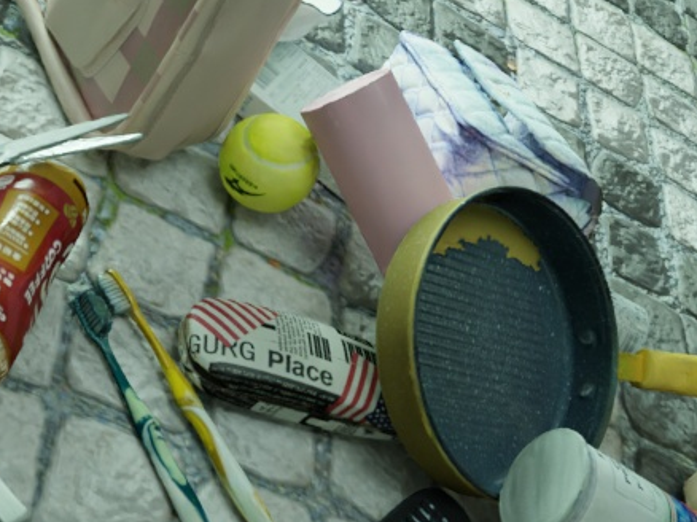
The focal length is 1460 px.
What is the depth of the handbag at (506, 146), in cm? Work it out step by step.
Edges: (402, 32), (588, 235)
True size ≈ 20.2 cm
Size in pixels = √((588 − 402)² + (235 − 32)²) = 275 px
Distance = focal length × true size ÷ size in pixels = 1460 × 20.2 ÷ 275 = 107.2 cm
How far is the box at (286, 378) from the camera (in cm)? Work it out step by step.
Edges: (177, 342), (382, 392)
True size ≈ 12.6 cm
Size in pixels = √((382 − 177)² + (392 − 342)²) = 211 px
Distance = focal length × true size ÷ size in pixels = 1460 × 12.6 ÷ 211 = 87.2 cm
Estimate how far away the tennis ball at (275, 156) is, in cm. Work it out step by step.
Edges: (269, 111), (268, 213)
True size ≈ 6.7 cm
Size in pixels = √((269 − 268)² + (213 − 111)²) = 102 px
Distance = focal length × true size ÷ size in pixels = 1460 × 6.7 ÷ 102 = 95.9 cm
